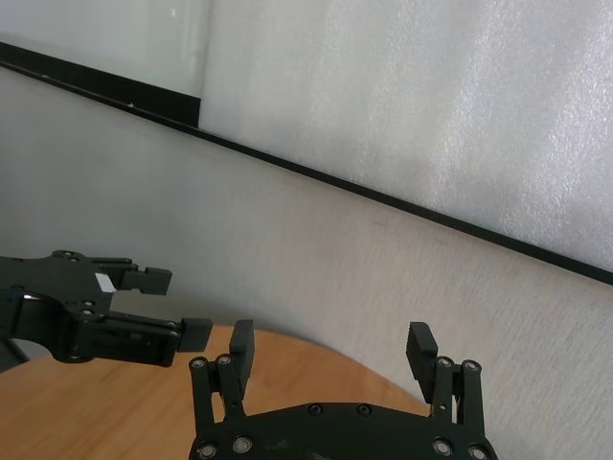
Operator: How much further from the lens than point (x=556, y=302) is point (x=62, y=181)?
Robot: The gap is 53.2 cm.
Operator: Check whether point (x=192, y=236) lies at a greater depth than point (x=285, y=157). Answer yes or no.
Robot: yes
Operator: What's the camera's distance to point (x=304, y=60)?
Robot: Somewhere near 47.1 cm.
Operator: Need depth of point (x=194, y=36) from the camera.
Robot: About 59.2 cm.
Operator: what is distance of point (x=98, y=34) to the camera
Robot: Depth: 73.2 cm.
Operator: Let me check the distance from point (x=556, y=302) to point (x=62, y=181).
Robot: Around 103.0 cm, point to point.
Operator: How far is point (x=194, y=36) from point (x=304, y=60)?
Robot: approx 23.1 cm
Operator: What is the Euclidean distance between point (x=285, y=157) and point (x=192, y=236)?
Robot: Somewhere around 27.5 cm.
